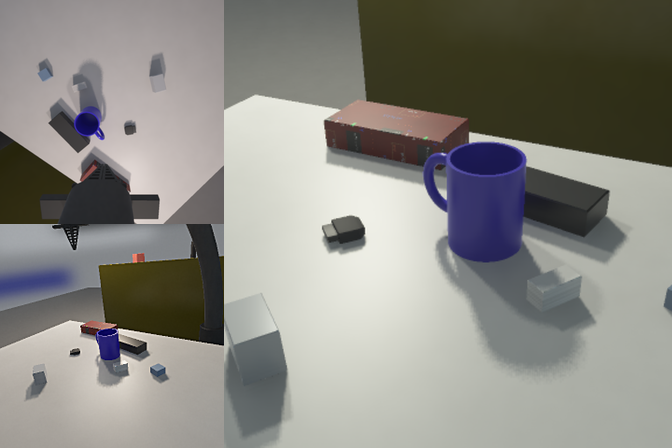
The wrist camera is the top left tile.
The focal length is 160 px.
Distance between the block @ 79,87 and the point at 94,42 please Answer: 13.3cm
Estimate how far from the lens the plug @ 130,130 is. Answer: 49.2cm
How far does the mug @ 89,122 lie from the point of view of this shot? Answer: 49.5cm
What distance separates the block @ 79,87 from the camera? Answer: 45.6cm
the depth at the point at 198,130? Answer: 50.4cm
